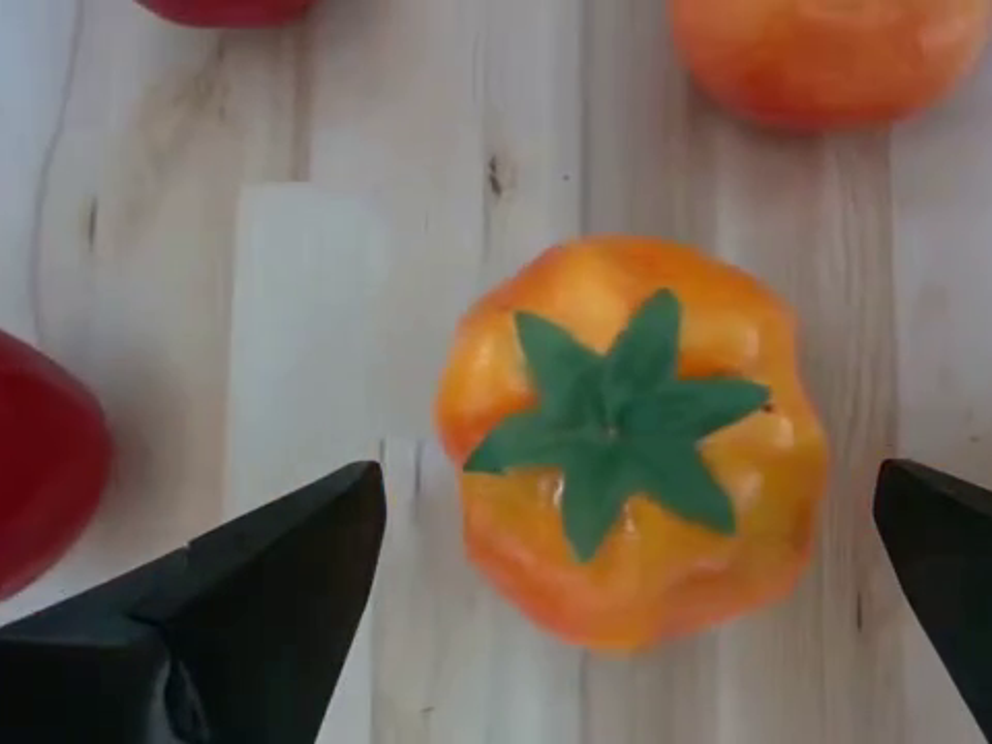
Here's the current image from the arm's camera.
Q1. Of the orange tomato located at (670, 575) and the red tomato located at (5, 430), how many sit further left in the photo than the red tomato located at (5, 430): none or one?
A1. none

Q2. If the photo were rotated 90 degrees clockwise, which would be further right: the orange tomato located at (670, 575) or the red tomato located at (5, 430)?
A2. the red tomato

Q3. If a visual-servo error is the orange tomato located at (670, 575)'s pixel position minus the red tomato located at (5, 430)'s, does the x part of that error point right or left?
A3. right

